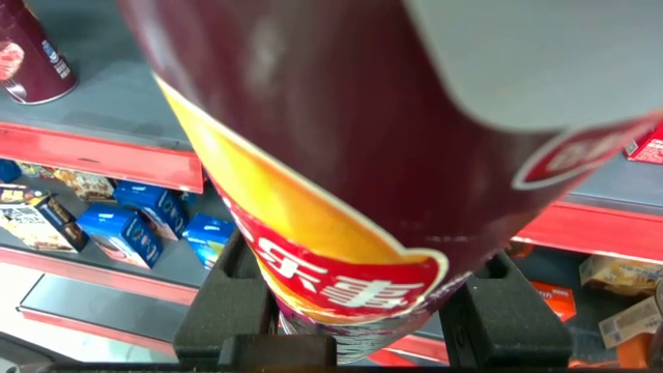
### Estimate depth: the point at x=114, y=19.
48 cm

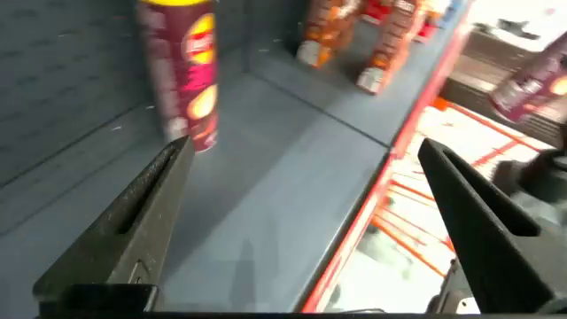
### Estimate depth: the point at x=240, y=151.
40 cm

